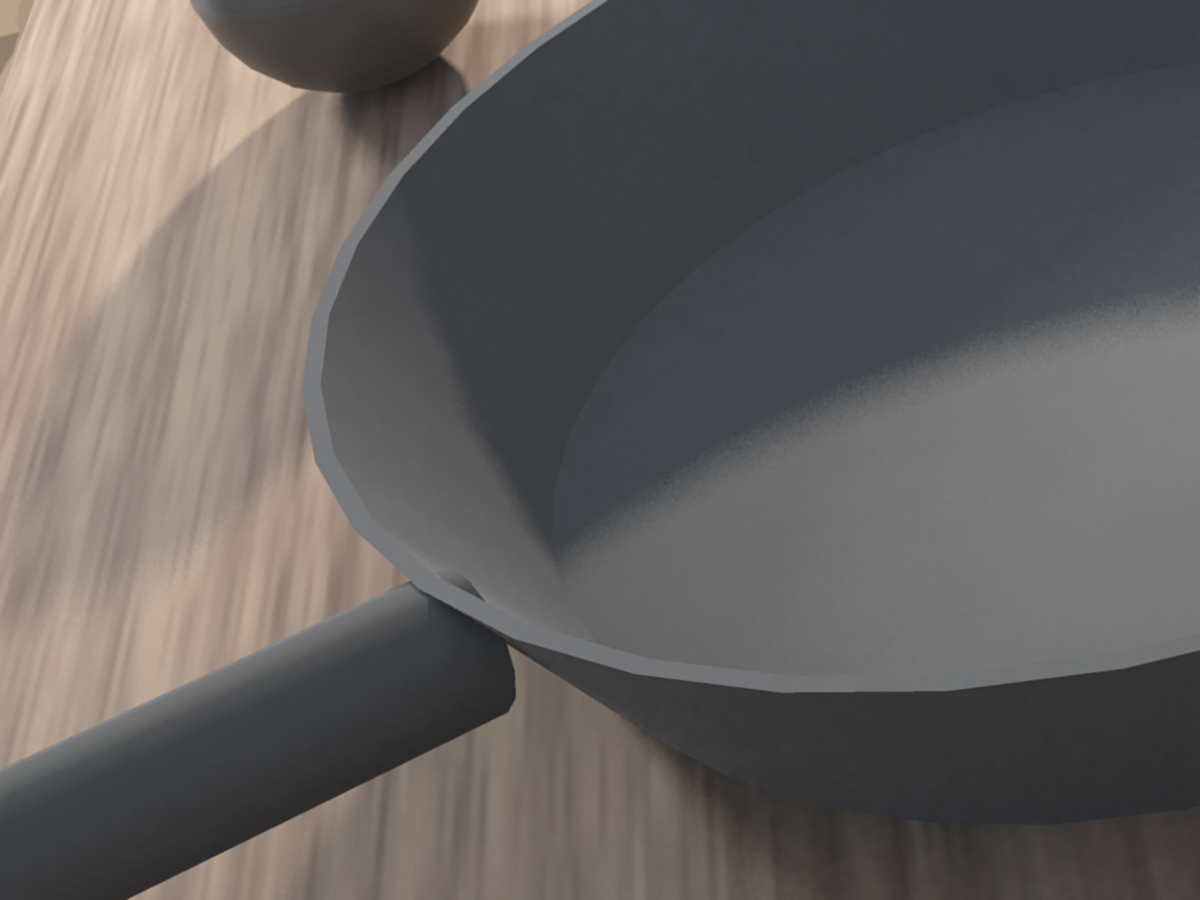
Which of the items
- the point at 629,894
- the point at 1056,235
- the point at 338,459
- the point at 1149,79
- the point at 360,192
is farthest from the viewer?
the point at 360,192

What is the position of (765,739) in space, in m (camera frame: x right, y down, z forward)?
(0.021, 0.037, 0.386)

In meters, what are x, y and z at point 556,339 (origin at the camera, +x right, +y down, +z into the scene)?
(-0.007, -0.019, 0.508)

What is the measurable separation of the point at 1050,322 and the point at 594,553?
0.272 ft

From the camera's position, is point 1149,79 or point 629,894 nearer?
point 629,894

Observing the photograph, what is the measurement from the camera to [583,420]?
19.74 inches

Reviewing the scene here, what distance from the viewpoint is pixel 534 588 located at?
453 mm

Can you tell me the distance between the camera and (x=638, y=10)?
53.4 cm

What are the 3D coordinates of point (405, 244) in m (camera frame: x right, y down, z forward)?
(-0.032, -0.034, 0.494)

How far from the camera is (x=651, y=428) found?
0.493 m

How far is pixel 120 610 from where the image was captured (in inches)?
19.87

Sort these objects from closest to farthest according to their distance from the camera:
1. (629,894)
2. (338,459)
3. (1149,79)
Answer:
(629,894)
(338,459)
(1149,79)

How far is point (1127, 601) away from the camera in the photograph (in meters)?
0.421

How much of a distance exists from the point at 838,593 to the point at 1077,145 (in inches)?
4.76

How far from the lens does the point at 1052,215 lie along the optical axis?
1.670ft

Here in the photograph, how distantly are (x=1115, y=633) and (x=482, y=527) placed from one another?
99 mm

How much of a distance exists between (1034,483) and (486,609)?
0.323 ft

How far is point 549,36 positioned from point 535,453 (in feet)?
0.271

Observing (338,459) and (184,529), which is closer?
(338,459)

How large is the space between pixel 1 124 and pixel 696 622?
0.972 feet

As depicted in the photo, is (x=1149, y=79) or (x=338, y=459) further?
(x=1149, y=79)

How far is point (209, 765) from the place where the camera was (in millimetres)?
381

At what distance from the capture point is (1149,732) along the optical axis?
0.365 m
